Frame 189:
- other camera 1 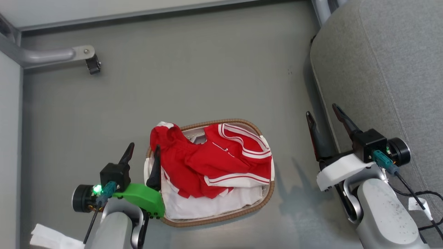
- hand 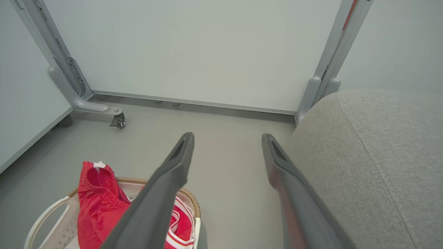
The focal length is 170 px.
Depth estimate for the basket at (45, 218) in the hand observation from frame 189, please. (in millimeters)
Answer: 304 millimeters from the camera.
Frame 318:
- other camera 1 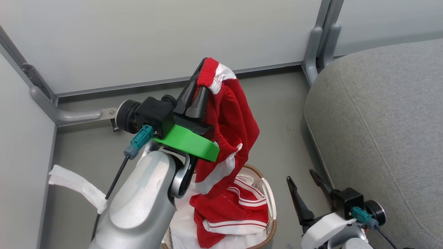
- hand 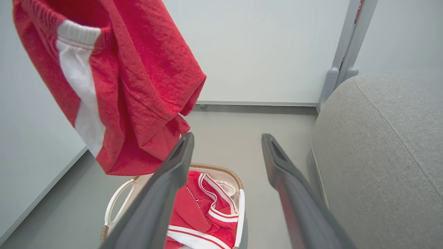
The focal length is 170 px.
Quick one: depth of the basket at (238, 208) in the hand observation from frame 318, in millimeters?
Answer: That's 372 millimeters.
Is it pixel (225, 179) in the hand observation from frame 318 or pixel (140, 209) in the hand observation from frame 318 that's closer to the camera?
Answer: Pixel (140, 209) in the hand observation from frame 318 is nearer the lens.
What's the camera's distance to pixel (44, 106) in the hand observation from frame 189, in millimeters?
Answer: It's roughly 580 millimeters from the lens.
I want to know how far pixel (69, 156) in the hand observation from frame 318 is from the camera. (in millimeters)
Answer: 608 millimeters or so.
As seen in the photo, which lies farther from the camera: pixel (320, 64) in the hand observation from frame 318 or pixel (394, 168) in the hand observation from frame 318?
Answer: It's pixel (320, 64) in the hand observation from frame 318.
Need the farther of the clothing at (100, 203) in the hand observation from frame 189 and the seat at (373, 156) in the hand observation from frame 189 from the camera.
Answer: It's the clothing.
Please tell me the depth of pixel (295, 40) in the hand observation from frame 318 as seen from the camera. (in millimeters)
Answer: 596 millimeters from the camera.
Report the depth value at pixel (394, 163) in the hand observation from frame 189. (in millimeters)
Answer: About 203 millimeters.
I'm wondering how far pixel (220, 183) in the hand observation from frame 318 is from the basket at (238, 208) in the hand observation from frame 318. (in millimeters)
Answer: It's about 102 millimeters.
